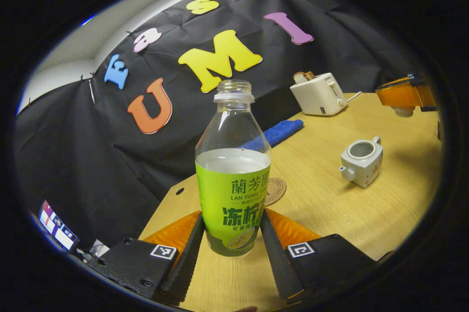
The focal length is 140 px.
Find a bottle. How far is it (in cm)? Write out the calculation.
Pixel: (233, 168)
Opposite edges: (195, 168), (270, 168)
Size in the image = 270 - 195 = 75 px
True size ≈ 5.5 cm
Distance from the camera = focal length · true size / size in the image = 140 · 5.5 / 75 = 10.3 cm
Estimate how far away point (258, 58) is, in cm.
50.3
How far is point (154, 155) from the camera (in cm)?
71.8
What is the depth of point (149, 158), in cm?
72.9
